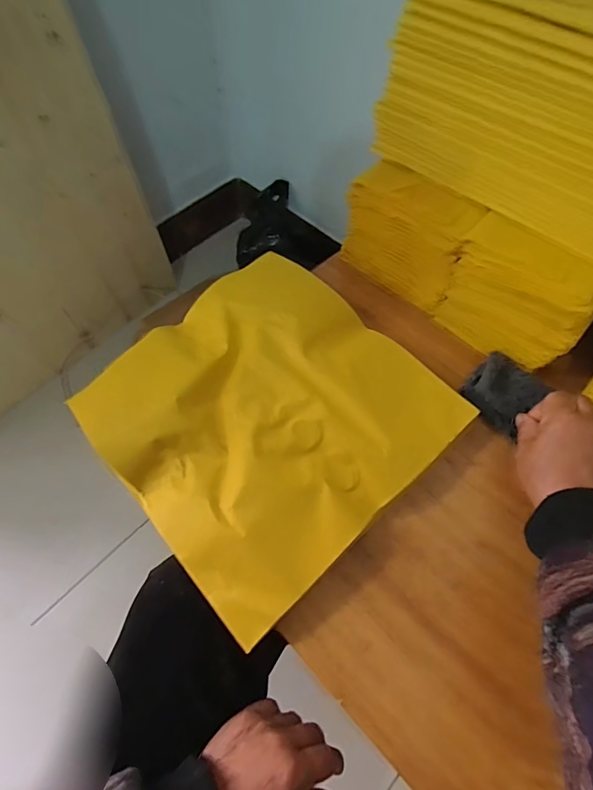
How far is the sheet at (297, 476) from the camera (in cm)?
40.6
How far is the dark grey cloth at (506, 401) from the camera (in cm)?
42.1
